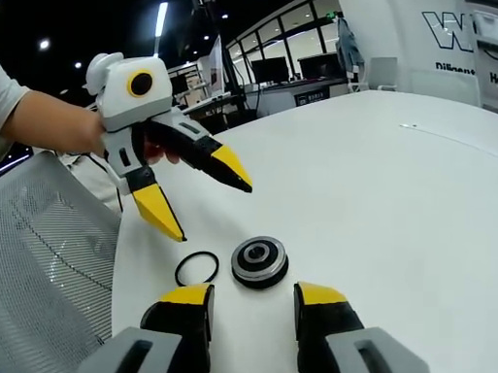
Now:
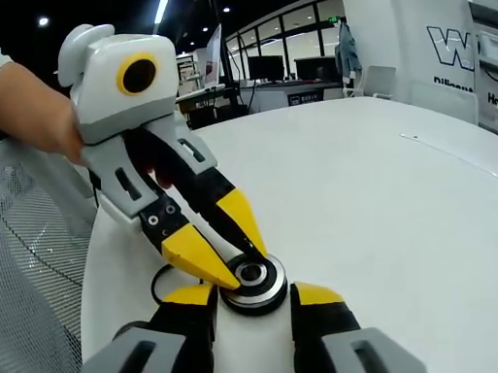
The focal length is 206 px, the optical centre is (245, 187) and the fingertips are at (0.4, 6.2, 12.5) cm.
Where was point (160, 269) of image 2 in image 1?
[181, 261]
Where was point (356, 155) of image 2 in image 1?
[357, 149]
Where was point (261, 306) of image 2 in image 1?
[264, 279]
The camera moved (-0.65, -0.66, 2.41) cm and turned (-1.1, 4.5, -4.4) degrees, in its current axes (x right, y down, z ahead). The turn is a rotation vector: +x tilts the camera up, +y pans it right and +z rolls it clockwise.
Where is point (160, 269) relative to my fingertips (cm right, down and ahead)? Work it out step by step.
Same point in image 1: (181, 261)
Lens distortion: too large to triangulate
Depth ≈ 15.2 cm
Right of the camera ≈ -7.1 cm
Down from the camera ≈ 6.8 cm
Offset = (right, down, depth) - fingertips = (-7.1, 6.8, 15.2) - (0.4, 6.2, 12.5) = (-7.5, 0.6, 2.7) cm
If I closed now, would that point be between the fingertips? no
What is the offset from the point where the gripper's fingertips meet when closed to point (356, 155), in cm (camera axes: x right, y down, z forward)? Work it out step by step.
Same point in image 1: (357, 149)
Lens distortion: too large to triangulate
Depth ≈ 28.2 cm
Right of the camera ≈ 17.1 cm
Down from the camera ≈ -4.9 cm
Offset = (right, down, depth) - fingertips = (17.1, -4.9, 28.2) - (0.4, 6.2, 12.5) = (16.7, -11.1, 15.7) cm
If I closed now, would that point be between the fingertips? no
